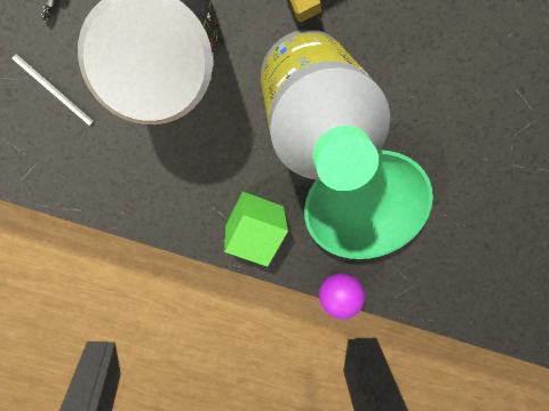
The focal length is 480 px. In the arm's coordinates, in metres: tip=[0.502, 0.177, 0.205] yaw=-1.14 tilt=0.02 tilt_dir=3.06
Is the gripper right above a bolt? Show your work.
Bolt: pixel (47, 10)
Spot straight below the gripper: (231, 103)
Gap right in the picture ≈ -0.130 m
Gap up in the picture ≈ 0.073 m
Picture right, in the arm's axes = (cos(yaw), sin(yaw)) = (cos(-1.14), sin(-1.14)) = (0.418, -0.909)
Picture up, in the arm's axes = (-sin(yaw), cos(yaw)) = (0.909, 0.418)
Move = gap right × picture right + gap up × picture up = -0.130 × (0.418, -0.909) + 0.073 × (0.909, 0.418) = (0.012, 0.149) m
Goal = tip + move = (0.502, 0.177) + (0.012, 0.149) = (0.514, 0.326) m
Distance to move = √(0.012² + 0.149²) = 0.149 m
Lined up (within 0.02 m)? 0.149 ≥ 0.02, so no
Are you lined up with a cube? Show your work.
Cube: pixel (255, 228)
Spot straight below the gripper: (231, 103)
Gap right in the picture ≈ 0.019 m
Gap up in the picture ≈ -0.093 m
Picture right, in the arm's axes = (cos(yaw), sin(yaw)) = (cos(-1.14), sin(-1.14)) = (0.418, -0.909)
Picture up, in the arm's axes = (-sin(yaw), cos(yaw)) = (0.909, 0.418)
Move = gap right × picture right + gap up × picture up = 0.019 × (0.418, -0.909) + (-0.093) × (0.909, 0.418) = (-0.077, -0.056) m
Goal = tip + move = (0.502, 0.177) + (-0.077, -0.056) = (0.425, 0.121) m
Distance to move = √((-0.077)² + (-0.056)²) = 0.095 m
Lined up (within 0.02 m)? 0.095 ≥ 0.02, so no
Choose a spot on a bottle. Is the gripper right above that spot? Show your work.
Bottle: pixel (323, 110)
Spot straight below the gripper: (231, 103)
Gap right in the picture ≈ 0.048 m
Gap up in the picture ≈ 0.040 m
Picture right, in the arm's axes = (cos(yaw), sin(yaw)) = (cos(-1.14), sin(-1.14)) = (0.418, -0.909)
Picture up, in the arm's axes = (-sin(yaw), cos(yaw)) = (0.909, 0.418)
Move = gap right × picture right + gap up × picture up = 0.048 × (0.418, -0.909) + 0.040 × (0.909, 0.418) = (0.056, -0.027) m
Goal = tip + move = (0.502, 0.177) + (0.056, -0.027) = (0.558, 0.150) m
Distance to move = √(0.056² + (-0.027)²) = 0.062 m
Lined up (within 0.02 m)? 0.062 ≥ 0.02, so no
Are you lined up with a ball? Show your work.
Ball: pixel (341, 296)
Spot straight below the gripper: (231, 103)
Gap right in the picture ≈ 0.098 m
Gap up in the picture ≈ -0.169 m
Picture right, in the arm's axes = (cos(yaw), sin(yaw)) = (cos(-1.14), sin(-1.14)) = (0.418, -0.909)
Picture up, in the arm's axes = (-sin(yaw), cos(yaw)) = (0.909, 0.418)
Move = gap right × picture right + gap up × picture up = 0.098 × (0.418, -0.909) + (-0.169) × (0.909, 0.418) = (-0.113, -0.160) m
Goal = tip + move = (0.502, 0.177) + (-0.113, -0.160) = (0.389, 0.017) m
Distance to move = √((-0.113)² + (-0.160)²) = 0.196 m
Lined up (within 0.02 m)? 0.196 ≥ 0.02, so no
